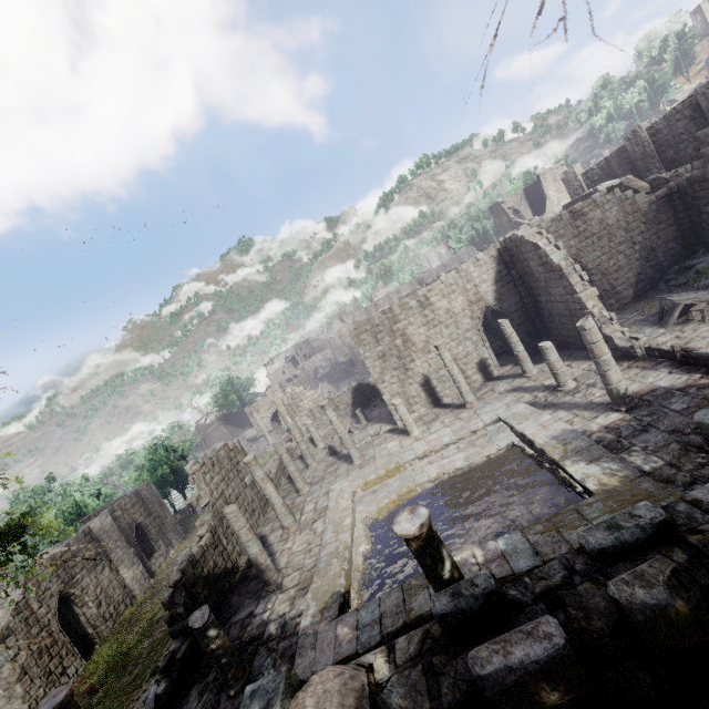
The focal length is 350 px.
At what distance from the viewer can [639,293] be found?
68.6ft

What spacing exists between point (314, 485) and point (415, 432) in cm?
657

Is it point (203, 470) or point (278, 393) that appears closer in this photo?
point (203, 470)

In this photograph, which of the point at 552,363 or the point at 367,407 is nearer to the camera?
the point at 552,363

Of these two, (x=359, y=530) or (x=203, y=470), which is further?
(x=203, y=470)

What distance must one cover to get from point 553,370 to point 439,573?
1262cm

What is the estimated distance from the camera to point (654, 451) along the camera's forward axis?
9594mm

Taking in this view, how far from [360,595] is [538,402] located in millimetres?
10581

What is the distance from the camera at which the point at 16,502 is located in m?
39.0

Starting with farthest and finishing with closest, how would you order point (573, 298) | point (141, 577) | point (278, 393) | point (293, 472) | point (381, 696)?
point (278, 393)
point (141, 577)
point (293, 472)
point (573, 298)
point (381, 696)

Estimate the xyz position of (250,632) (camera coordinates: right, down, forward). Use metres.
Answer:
(-3.33, 8.92, 11.40)

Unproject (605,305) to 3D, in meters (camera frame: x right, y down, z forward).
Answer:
(14.89, -2.92, 21.03)

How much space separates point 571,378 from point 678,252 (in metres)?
12.9

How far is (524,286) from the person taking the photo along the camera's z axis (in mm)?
20750

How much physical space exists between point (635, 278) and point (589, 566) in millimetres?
24175

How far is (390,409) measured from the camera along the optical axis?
21891mm

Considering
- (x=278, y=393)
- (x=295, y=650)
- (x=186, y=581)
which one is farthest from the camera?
(x=278, y=393)

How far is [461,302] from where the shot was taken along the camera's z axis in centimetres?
2134

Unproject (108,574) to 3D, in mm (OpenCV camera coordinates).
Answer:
(-15721, 14025, 22609)

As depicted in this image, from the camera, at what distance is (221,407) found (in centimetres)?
7781

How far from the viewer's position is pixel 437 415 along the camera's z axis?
67.3 feet

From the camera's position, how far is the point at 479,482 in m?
12.9

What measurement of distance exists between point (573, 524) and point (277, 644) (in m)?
8.81
